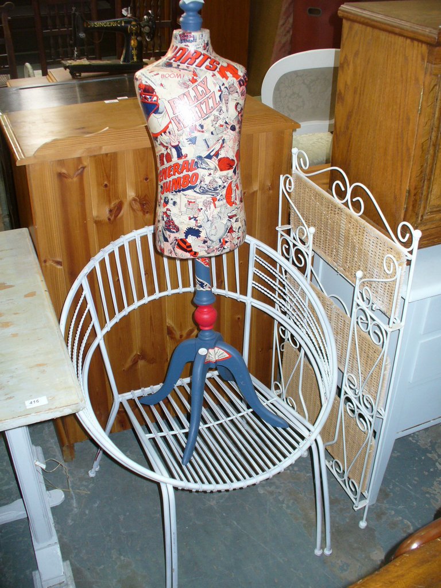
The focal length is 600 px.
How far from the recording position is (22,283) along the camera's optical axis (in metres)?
1.39

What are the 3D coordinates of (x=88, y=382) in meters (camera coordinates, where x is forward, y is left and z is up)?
(1.78, 0.39, -0.26)

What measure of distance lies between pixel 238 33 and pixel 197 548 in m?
2.99

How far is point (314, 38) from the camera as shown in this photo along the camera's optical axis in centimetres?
331

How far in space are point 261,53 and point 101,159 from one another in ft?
8.26

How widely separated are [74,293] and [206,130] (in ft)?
1.66

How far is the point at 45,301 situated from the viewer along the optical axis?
52.4 inches

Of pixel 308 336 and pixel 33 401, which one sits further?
pixel 308 336

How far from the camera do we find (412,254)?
4.33 ft

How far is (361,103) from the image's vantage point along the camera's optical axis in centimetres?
142

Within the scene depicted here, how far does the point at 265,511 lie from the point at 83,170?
3.44ft

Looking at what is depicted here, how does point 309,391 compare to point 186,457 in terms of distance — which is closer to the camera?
point 186,457

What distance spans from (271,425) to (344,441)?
0.74 feet

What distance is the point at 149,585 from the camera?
4.93ft

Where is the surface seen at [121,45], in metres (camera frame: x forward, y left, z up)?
(3.91, 0.65, 1.63)

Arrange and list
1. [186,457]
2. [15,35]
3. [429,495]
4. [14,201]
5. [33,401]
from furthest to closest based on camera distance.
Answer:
[15,35] → [14,201] → [429,495] → [186,457] → [33,401]

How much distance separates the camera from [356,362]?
1.51 meters

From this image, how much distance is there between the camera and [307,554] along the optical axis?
5.15 ft

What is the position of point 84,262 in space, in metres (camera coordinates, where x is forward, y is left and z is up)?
(1.57, 0.36, 0.08)

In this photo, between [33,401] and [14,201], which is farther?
[14,201]

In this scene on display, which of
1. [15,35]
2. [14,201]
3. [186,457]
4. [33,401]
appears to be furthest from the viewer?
[15,35]

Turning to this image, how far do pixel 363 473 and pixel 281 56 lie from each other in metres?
2.59

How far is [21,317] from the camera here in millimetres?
1284
